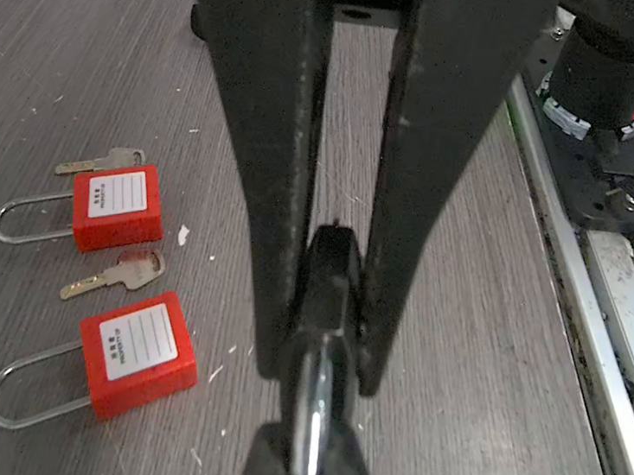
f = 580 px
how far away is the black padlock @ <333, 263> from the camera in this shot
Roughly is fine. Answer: The depth of the black padlock @ <333, 263> is 4 inches.
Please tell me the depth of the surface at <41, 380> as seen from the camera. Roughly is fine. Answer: The surface at <41, 380> sits 11 inches from the camera.
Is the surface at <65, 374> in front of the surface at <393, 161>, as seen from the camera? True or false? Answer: False.
